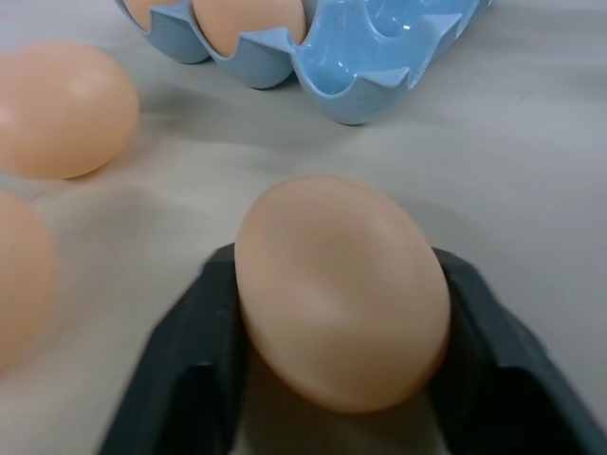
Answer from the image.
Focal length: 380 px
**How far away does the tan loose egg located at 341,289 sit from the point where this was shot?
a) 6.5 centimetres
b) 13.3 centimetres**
a)

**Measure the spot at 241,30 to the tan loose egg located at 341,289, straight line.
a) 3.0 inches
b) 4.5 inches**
b)

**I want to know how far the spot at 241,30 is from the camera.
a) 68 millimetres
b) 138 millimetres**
b)

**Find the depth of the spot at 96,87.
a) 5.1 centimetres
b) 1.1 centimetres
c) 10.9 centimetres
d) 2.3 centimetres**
c)

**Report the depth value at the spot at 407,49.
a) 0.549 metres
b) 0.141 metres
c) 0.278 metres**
b)

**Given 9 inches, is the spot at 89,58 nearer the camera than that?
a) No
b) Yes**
b)

